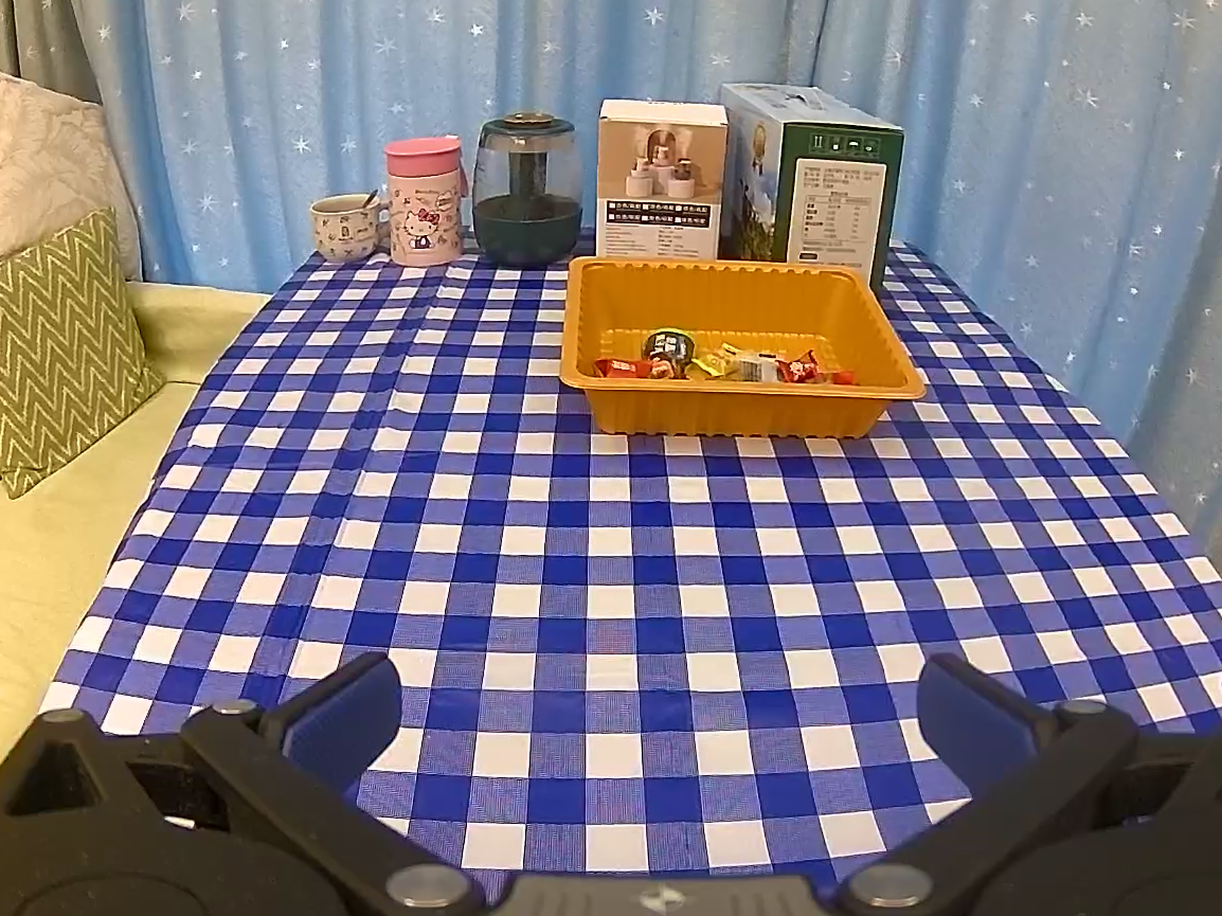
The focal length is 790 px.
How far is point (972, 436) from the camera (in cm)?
64.0
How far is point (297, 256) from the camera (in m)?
1.26
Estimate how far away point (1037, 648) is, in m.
0.45
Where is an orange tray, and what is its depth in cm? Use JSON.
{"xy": [761, 306], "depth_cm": 73.4}
